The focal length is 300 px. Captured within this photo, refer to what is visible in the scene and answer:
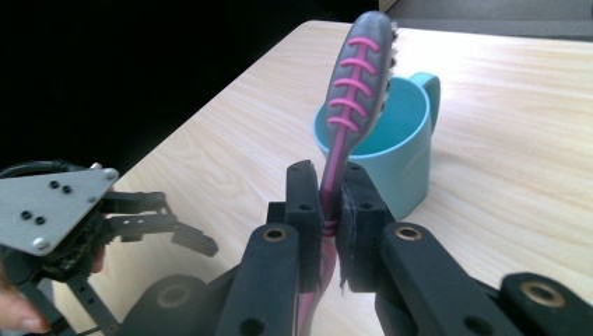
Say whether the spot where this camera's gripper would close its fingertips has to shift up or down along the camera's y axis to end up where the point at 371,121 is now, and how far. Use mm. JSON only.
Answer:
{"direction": "up", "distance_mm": 21}

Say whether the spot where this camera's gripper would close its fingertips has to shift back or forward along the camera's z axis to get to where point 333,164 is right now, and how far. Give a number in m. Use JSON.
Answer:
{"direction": "back", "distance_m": 0.023}

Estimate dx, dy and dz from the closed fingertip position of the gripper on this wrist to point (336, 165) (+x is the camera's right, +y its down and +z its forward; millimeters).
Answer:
(3, -9, -23)

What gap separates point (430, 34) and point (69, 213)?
0.467m

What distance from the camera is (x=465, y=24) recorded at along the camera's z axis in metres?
1.546

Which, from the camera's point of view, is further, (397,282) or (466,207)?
(466,207)

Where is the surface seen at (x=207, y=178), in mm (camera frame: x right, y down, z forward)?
(-120, 13, 415)

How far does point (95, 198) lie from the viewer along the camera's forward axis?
0.185m

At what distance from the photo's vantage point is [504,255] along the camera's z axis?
223 millimetres

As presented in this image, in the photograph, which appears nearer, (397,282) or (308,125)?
(397,282)

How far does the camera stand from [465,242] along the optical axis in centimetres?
23.8

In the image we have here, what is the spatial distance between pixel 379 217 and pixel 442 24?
6.224ft

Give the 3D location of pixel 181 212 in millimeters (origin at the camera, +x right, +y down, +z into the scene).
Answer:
(-148, 56, 394)

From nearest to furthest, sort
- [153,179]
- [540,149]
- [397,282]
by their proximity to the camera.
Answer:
1. [397,282]
2. [540,149]
3. [153,179]

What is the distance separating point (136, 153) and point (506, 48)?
85.3cm

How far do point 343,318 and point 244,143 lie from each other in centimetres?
27.3

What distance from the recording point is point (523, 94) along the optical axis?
0.306 meters

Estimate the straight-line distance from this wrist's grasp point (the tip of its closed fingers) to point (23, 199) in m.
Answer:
0.172

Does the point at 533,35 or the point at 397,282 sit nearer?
the point at 397,282

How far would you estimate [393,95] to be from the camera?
0.833ft

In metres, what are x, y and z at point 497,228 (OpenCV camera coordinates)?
(0.158, 0.047, 0.236)

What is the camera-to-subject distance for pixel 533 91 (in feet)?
0.997

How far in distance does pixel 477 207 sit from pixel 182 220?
323 mm

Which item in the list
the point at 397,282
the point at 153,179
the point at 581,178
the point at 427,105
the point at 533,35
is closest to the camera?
the point at 397,282

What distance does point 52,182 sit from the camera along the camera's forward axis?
0.179 meters

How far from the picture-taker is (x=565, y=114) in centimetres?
27.6

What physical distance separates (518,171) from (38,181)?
351mm
